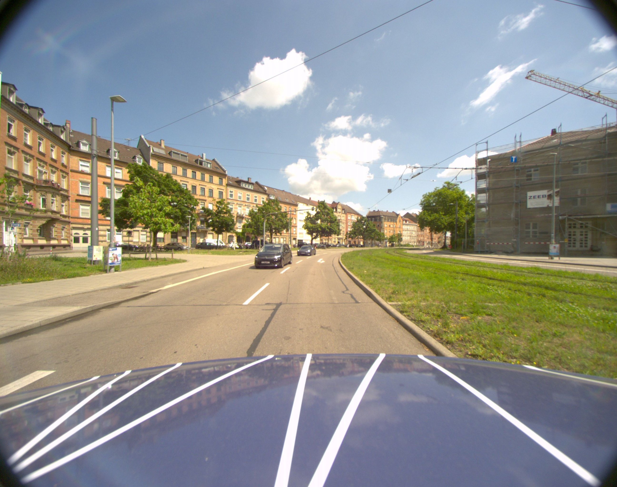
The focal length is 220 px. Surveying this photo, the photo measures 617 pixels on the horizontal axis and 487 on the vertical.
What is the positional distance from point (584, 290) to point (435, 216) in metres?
50.5

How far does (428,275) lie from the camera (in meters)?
9.49

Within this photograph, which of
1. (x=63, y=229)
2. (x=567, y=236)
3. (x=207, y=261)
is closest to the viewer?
(x=207, y=261)

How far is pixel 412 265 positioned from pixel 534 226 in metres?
23.1

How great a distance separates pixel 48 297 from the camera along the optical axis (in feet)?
21.5

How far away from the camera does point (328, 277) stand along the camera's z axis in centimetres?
1079

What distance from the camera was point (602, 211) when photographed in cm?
2289

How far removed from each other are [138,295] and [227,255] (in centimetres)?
1935

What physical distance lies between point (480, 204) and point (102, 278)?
122 ft

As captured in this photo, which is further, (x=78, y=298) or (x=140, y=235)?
(x=140, y=235)

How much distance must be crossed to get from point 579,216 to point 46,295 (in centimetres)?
3738

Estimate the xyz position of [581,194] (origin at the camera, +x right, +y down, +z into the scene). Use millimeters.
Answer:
(28629, -5401, 22813)

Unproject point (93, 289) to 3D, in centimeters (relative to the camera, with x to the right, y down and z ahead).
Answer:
(-778, 157, 779)

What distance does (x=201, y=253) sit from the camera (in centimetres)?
2907

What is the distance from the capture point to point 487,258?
22288 millimetres

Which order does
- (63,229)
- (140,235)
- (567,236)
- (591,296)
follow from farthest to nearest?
1. (140,235)
2. (63,229)
3. (567,236)
4. (591,296)

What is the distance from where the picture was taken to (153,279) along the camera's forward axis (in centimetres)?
1004

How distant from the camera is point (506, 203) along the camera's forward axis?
2689cm

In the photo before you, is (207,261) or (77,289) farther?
(207,261)

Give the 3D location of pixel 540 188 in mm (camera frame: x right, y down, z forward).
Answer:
(27449, -6836, 25759)

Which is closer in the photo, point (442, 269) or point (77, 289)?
point (77, 289)

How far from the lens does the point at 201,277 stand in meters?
11.3

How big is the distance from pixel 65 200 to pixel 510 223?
206 ft
